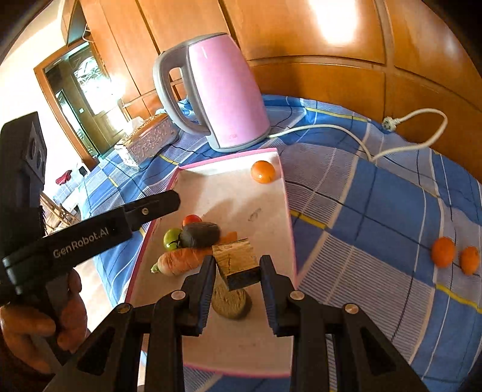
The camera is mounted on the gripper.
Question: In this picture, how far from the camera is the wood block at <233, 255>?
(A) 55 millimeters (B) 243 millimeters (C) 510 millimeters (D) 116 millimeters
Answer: D

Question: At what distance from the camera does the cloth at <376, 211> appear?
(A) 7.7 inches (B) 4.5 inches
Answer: A

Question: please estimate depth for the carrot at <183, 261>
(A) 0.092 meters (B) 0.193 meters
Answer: B

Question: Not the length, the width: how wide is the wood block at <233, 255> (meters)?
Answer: 0.024 meters.

